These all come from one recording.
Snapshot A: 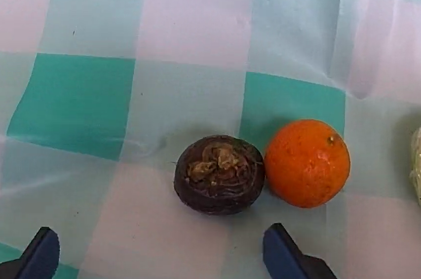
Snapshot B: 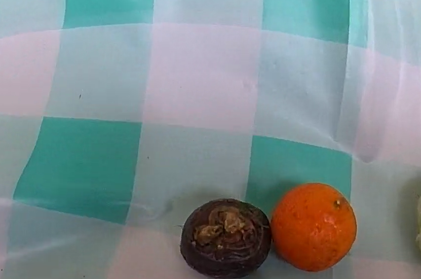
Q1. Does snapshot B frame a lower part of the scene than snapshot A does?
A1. no

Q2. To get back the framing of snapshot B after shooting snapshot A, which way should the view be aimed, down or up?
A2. up

